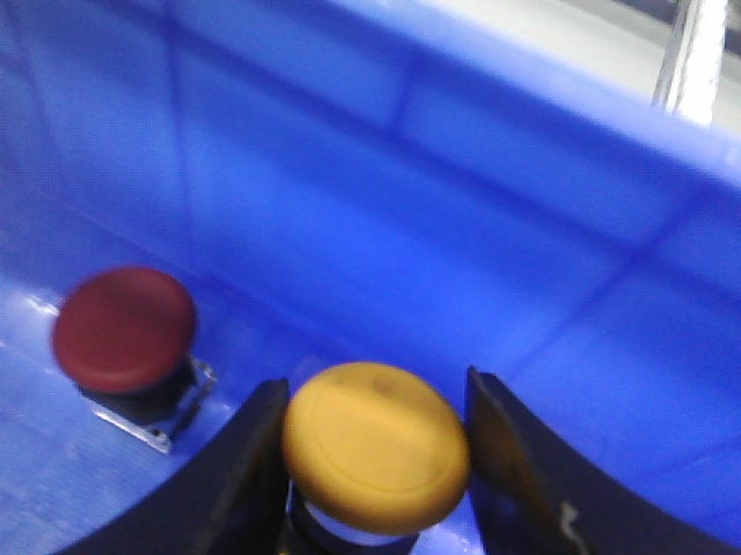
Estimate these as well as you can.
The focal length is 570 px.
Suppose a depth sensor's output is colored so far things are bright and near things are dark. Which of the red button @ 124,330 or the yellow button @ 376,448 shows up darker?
the yellow button
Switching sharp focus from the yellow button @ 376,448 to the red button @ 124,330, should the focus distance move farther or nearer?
farther
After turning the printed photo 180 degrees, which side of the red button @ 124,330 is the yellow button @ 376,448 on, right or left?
left
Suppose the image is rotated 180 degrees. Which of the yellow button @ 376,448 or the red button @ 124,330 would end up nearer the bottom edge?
the red button
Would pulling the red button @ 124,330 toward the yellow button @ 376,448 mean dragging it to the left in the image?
no
